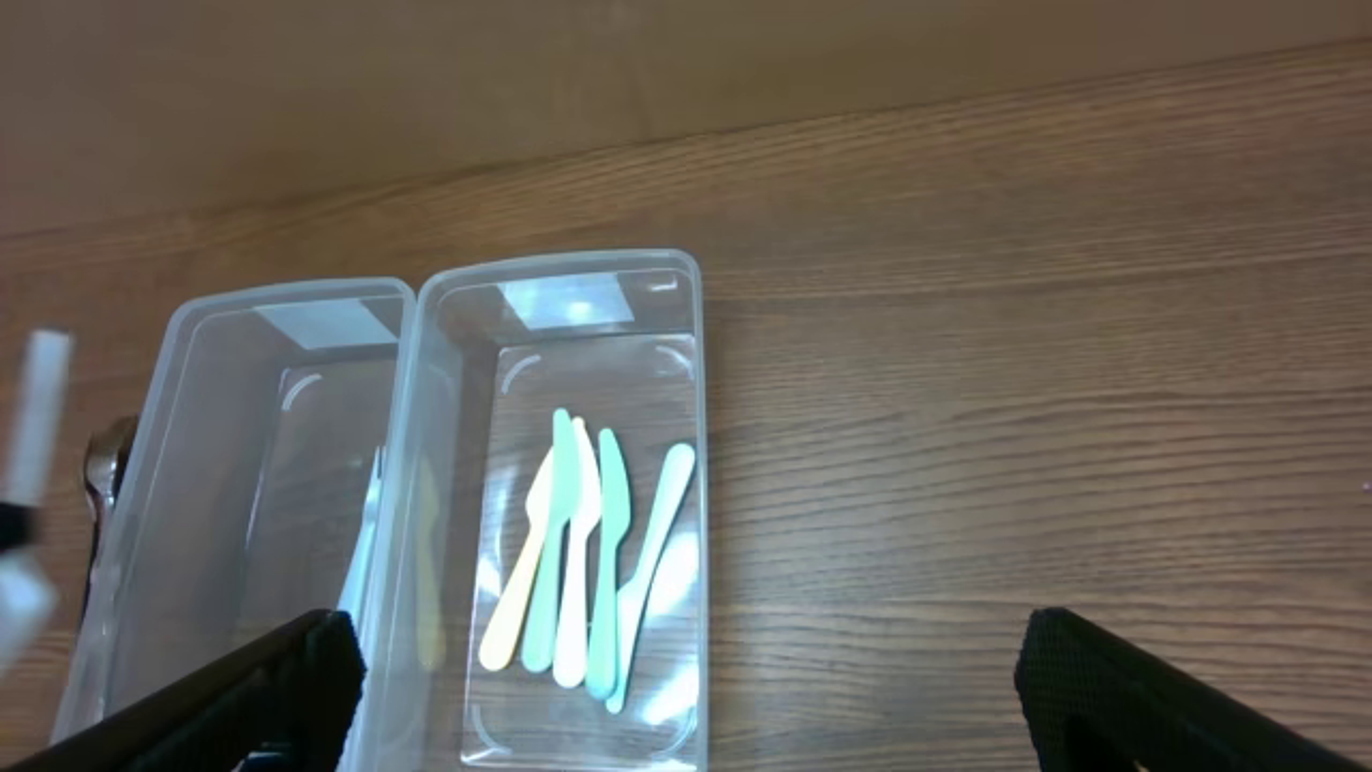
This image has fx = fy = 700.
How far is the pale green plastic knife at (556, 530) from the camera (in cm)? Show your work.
Actual span ≈ 16.7 cm
Endpoints: (537, 672), (571, 422)
Span in pixels = sqrt((571 - 537)^2 + (672 - 422)^2) = 252 px
Distance = focal length * actual span / span in pixels = 700 * 16.7 / 252 = 46.4 cm
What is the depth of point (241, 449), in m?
0.53
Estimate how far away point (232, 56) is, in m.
0.49
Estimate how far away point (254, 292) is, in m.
0.48
